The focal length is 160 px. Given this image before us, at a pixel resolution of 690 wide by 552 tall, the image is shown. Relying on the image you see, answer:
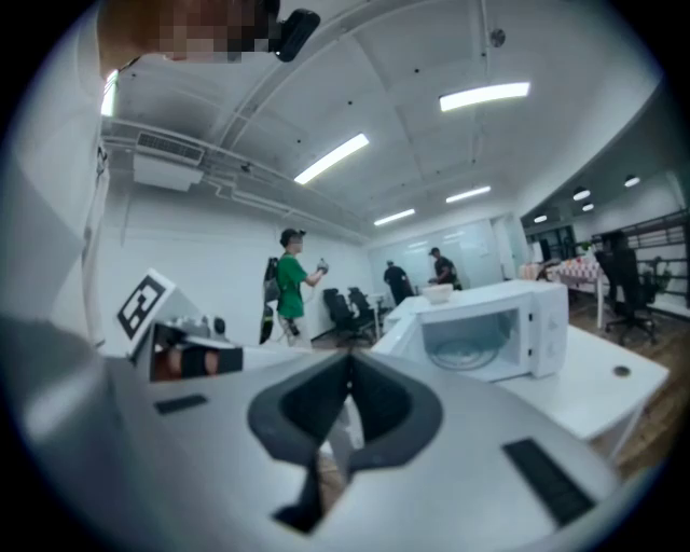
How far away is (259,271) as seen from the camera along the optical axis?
2.843m

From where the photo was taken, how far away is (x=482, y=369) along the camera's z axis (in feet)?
1.196

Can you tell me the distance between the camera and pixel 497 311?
1.094ft

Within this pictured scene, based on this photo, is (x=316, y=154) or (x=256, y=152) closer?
(x=256, y=152)

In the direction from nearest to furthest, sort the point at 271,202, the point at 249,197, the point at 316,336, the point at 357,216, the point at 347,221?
1. the point at 249,197
2. the point at 271,202
3. the point at 316,336
4. the point at 357,216
5. the point at 347,221

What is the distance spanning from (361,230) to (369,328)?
376.4 centimetres

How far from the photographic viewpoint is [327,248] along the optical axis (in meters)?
4.547

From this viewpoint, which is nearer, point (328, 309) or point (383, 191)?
point (328, 309)

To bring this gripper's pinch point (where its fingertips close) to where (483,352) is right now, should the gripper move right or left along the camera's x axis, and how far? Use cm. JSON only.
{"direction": "right", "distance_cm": 48.0}

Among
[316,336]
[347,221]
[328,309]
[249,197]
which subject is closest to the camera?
[249,197]

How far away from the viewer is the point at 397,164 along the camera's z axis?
3.530m

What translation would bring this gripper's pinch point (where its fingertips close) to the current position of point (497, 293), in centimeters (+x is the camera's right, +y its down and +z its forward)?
(46.0, 1.6, 28.6)

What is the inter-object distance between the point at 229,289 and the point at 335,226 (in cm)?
299.8

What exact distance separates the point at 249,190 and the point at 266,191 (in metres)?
0.381

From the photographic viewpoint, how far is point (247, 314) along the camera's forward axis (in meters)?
2.494

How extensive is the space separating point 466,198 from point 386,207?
108.27 inches

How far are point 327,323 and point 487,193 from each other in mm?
6372

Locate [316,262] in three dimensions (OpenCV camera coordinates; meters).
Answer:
(-0.847, -0.223, 4.098)

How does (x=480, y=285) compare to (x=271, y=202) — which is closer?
(x=271, y=202)

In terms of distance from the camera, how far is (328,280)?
4.311m

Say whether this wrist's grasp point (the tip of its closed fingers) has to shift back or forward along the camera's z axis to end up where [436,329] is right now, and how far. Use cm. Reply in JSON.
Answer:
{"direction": "forward", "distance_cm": 51.9}

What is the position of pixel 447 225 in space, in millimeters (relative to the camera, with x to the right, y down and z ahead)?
(3231, -1489, 4752)

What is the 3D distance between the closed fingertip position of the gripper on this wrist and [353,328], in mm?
3187

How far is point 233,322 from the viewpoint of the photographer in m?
2.264

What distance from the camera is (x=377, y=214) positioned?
5.606m

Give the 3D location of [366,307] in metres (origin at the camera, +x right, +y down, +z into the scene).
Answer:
(0.380, 0.843, 3.656)

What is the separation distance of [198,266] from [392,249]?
17.809ft
